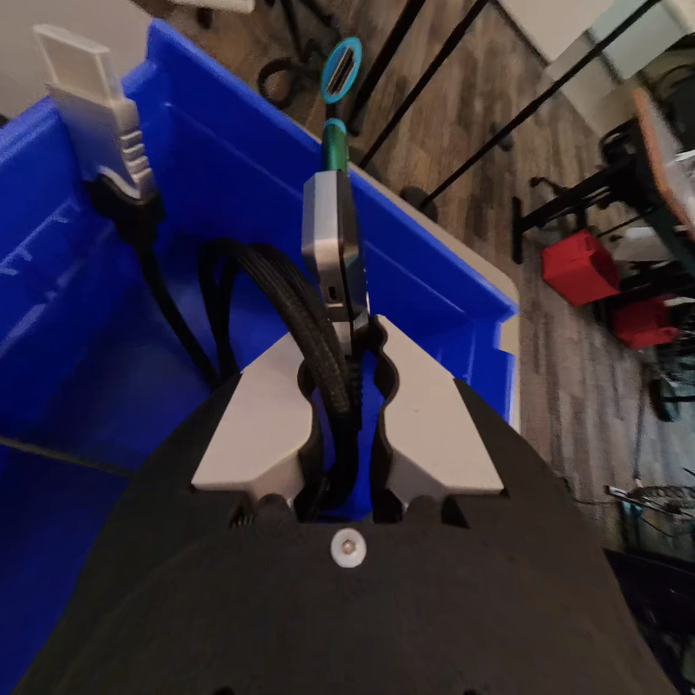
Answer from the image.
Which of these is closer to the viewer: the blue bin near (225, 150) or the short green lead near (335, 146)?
the short green lead

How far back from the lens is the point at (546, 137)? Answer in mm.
around 2747 mm

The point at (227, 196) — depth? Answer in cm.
around 16.1 cm

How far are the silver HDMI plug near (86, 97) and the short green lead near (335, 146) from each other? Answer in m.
around 0.072 m

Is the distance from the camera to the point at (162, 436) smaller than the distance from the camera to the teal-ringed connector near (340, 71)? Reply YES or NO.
NO

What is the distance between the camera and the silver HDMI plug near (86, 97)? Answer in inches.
around 3.1 in

